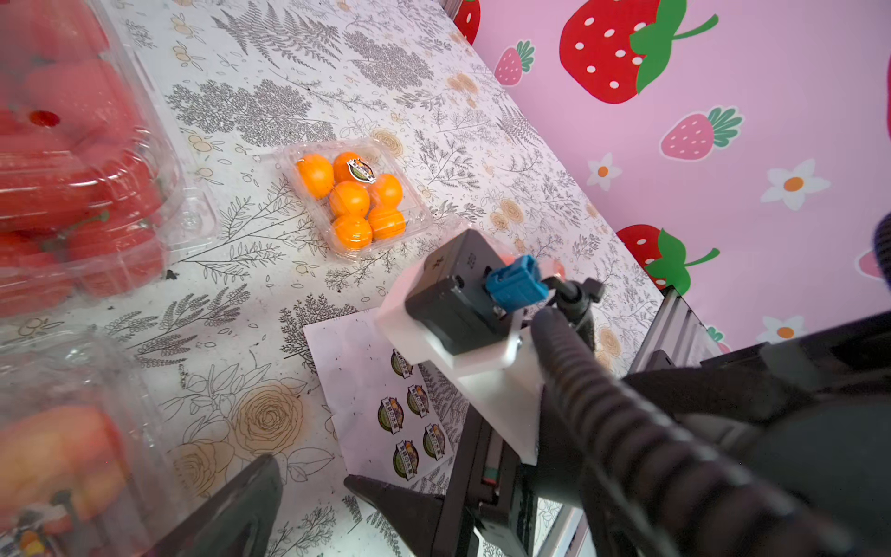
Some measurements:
- how much to nudge the hand left or right for the large strawberry box near column 103, row 205
Answer in centimeters.
= 15.6 to the left
- Homework: in the wrist camera image, how far above or below the gripper axis is the large strawberry box near column 103, row 205? Answer in centimeters.
= 5.5 up
- How far forward along the gripper's pointing direction does the large strawberry box near column 103, row 205 sit relative to the gripper's fingertips? Answer in centimeters. Leave out the unit.
= 8.5
